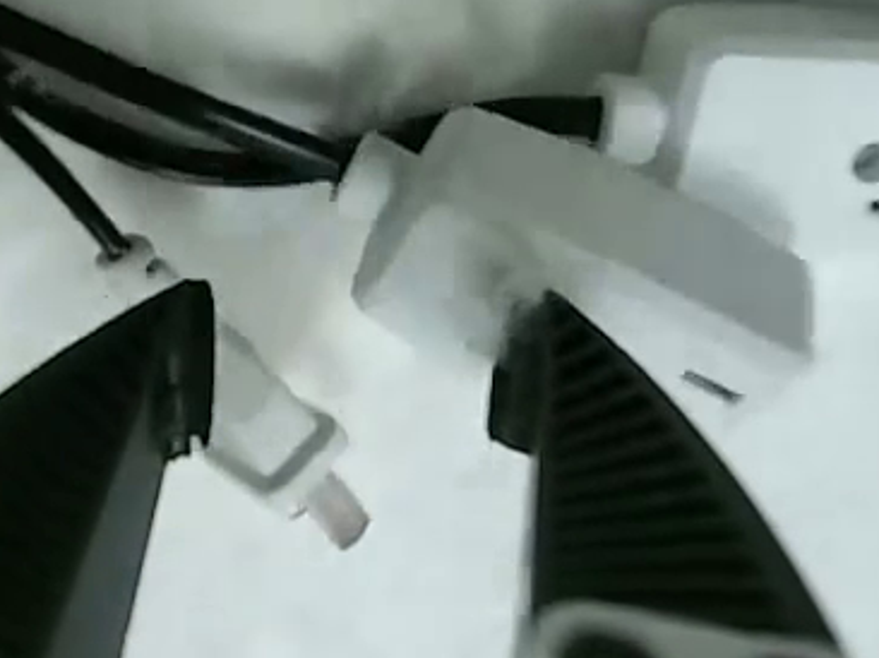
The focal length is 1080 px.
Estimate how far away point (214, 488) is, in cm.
16.4
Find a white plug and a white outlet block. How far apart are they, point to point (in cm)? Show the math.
White plug: at (274, 445), depth ~ 14.1 cm
White outlet block: at (851, 133), depth ~ 13.3 cm
Difference across the image ~ 8.1 cm
Depth difference = 14.1 - 13.3 = 0.8 cm
Distance = sqrt(difference across the image**2 + depth difference**2) = sqrt(8.1**2 + 0.8**2) = 8.1 cm
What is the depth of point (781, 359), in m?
0.13
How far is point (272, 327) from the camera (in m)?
0.15
